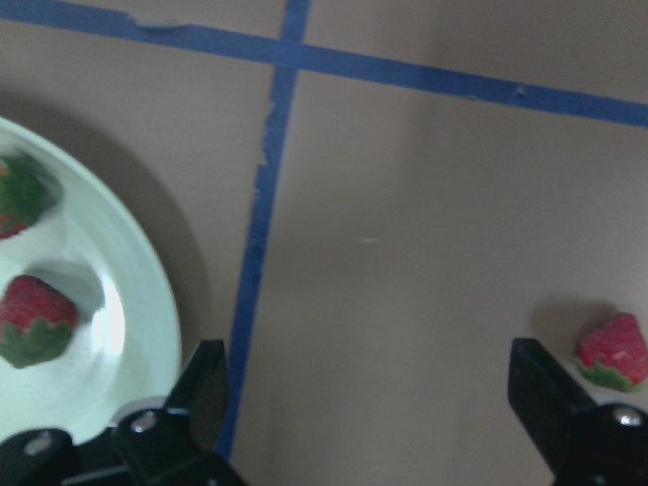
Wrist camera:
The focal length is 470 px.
Operator: Tell me the distance from the viewpoint to the plate at pixel (88,248). I need it in m.
Robot: I'd say 0.199 m.
Operator: Determine, in the wrist camera frame, whether the TCP must shift up or down to point straight at the plate at pixel (88,248).
Robot: Up, in the image.
Operator: How much lateral travel brings the tool tip in line with the plate at pixel (88,248)? I need it in m.
Robot: Maybe 0.115 m left.
Operator: Is the separation between the strawberry at pixel (36,314) and the tool tip below 0.31 m? Yes or no?
Robot: yes
